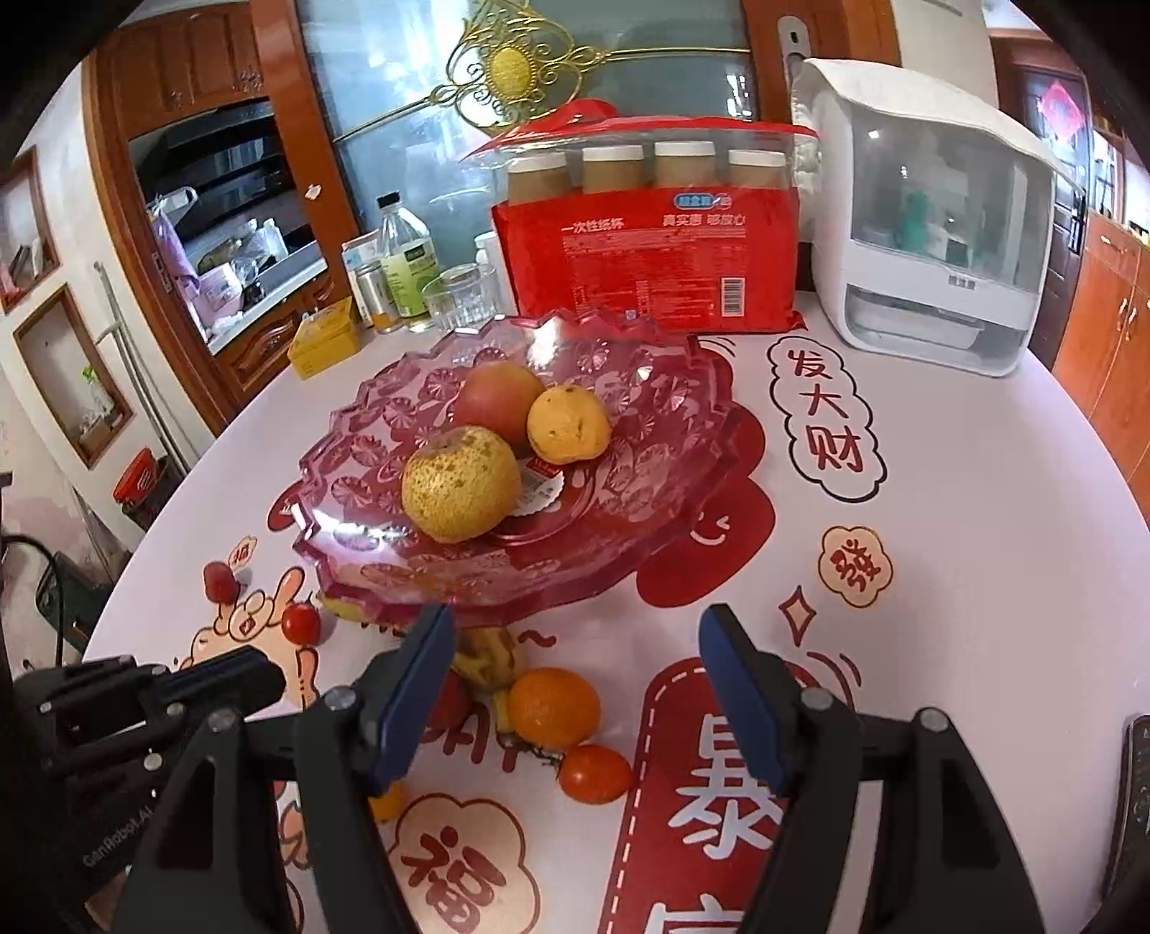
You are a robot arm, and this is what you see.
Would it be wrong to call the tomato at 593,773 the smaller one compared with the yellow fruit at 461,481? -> no
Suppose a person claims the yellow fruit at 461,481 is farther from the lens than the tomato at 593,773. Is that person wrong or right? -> right
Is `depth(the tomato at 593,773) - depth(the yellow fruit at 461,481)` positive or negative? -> negative
